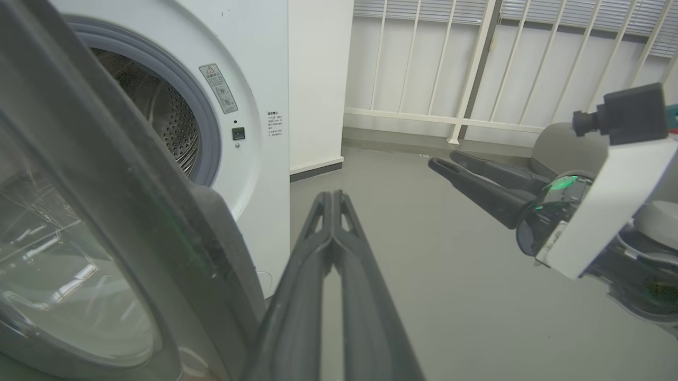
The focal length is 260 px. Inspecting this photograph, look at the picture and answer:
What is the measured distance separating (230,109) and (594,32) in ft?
5.959

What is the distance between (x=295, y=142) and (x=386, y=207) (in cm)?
52.4

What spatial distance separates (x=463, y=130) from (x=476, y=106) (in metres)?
0.173

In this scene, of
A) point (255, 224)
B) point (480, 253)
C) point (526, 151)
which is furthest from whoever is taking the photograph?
point (526, 151)

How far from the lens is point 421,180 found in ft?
4.577

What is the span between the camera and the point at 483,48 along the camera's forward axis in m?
1.410

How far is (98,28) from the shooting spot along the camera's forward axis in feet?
1.010

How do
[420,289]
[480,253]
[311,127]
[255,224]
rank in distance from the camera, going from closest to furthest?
[255,224]
[420,289]
[480,253]
[311,127]

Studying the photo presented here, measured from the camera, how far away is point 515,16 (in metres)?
1.327

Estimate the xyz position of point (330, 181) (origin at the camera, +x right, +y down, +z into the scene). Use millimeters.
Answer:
(-33, -10, 1319)

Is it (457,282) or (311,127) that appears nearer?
(457,282)

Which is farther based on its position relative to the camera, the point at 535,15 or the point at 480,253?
the point at 535,15

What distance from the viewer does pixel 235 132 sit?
0.476 m

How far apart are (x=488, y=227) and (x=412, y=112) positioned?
965mm

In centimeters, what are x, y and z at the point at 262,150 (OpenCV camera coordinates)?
(-14.3, -6.4, 50.2)

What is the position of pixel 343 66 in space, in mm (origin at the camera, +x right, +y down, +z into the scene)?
(29, -552, 1223)

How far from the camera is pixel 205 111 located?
432 millimetres

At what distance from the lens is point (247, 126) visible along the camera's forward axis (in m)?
0.481

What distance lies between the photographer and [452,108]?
5.430ft

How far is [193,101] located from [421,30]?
150.7 centimetres

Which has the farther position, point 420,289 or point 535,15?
point 535,15

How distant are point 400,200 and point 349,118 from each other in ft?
3.042

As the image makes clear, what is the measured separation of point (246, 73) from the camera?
1.403ft
